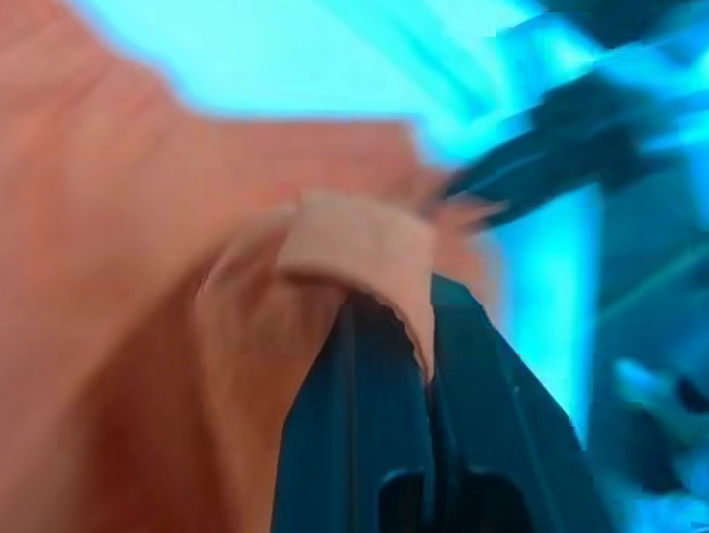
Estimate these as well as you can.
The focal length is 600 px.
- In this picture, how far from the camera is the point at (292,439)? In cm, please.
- 6.3 centimeters or so.
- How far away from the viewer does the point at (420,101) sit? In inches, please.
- Around 15.4 inches.
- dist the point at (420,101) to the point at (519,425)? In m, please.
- Somewhere around 0.351 meters.
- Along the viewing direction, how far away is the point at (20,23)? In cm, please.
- Roughly 22.7 centimeters.
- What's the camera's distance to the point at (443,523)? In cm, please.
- The depth is 6.3 centimeters.
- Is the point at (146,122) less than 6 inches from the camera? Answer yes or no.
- no
